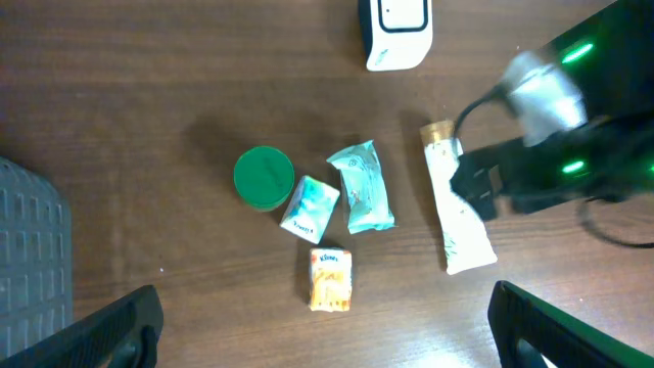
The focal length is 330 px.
(1) Give me the signed offset of the green screw lid from the camera along each of the axes x right, y down, z forward, in centimeters.
Solution: (-7.0, -1.2, 36.2)
(2) What would the coordinates of the teal packet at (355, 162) be in the camera's reference frame (x right, y down, z forward), in centimeters?
Solution: (3.3, -2.9, 42.1)
